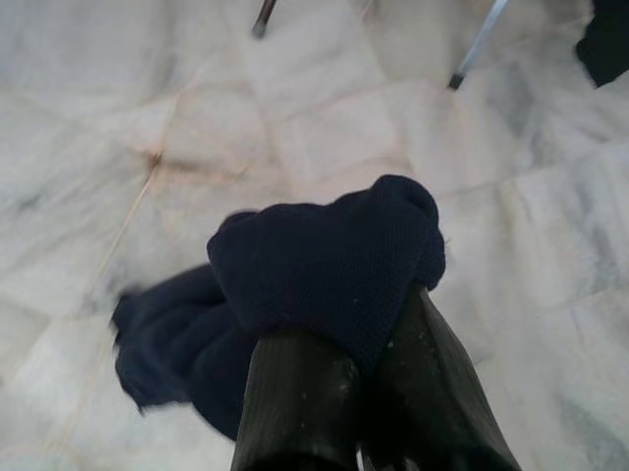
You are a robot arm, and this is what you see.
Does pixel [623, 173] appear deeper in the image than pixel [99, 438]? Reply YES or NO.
YES

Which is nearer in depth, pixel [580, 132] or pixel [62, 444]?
pixel [62, 444]

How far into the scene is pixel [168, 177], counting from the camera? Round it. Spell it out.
seventy centimetres

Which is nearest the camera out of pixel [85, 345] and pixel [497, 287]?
pixel [85, 345]

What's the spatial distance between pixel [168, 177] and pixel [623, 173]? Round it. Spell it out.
ninety-seven centimetres

